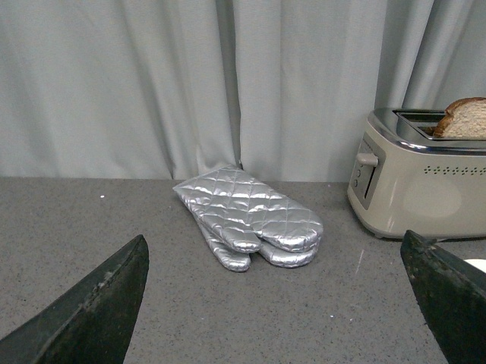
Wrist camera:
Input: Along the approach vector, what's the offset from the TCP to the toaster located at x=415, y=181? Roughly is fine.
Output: 31 centimeters.
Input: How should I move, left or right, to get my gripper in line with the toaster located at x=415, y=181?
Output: Right.
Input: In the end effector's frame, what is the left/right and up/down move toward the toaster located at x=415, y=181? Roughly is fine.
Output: Right: 25 centimeters, down: 15 centimeters.
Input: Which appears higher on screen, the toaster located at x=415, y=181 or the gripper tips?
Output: The toaster located at x=415, y=181.
